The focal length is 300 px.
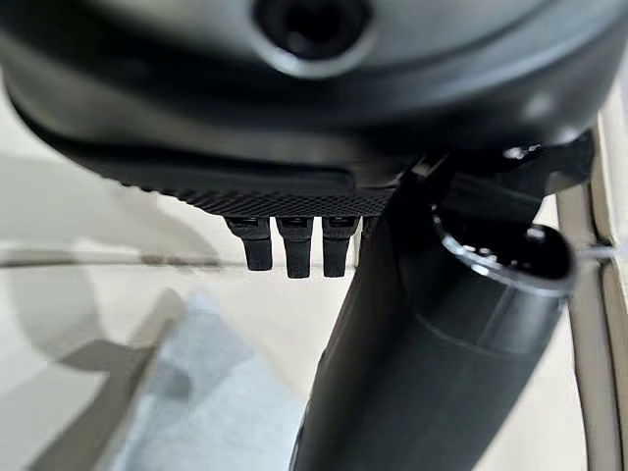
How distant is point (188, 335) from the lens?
9.63 inches

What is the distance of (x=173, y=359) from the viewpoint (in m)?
0.235

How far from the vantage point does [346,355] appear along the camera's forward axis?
7.4 centimetres

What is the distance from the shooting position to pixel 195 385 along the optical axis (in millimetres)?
241

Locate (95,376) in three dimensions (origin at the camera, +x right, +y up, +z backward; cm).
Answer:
(-15.8, -8.8, -20.1)

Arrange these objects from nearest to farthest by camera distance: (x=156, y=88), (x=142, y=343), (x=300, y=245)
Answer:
(x=156, y=88) < (x=300, y=245) < (x=142, y=343)

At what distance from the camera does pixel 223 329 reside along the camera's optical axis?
0.262m

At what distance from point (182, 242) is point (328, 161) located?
0.228 metres

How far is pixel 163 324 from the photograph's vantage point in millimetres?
233

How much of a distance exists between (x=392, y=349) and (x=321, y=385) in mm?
33

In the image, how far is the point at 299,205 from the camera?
0.084 m

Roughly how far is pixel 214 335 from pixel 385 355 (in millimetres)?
229

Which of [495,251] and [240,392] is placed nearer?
[495,251]

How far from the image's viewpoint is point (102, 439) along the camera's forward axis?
0.655ft

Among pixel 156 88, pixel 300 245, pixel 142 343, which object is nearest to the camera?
pixel 156 88

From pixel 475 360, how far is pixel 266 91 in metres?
0.060

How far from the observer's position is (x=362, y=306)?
0.070 m

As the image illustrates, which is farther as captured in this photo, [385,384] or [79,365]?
[79,365]

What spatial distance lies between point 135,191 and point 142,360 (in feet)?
0.418

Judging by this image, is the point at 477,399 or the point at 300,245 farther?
the point at 300,245

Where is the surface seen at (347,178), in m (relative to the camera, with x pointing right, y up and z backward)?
(0.004, 0.016, -0.068)

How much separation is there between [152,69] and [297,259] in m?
0.126

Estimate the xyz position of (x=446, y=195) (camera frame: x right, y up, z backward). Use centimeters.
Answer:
(2.4, 1.0, -6.1)
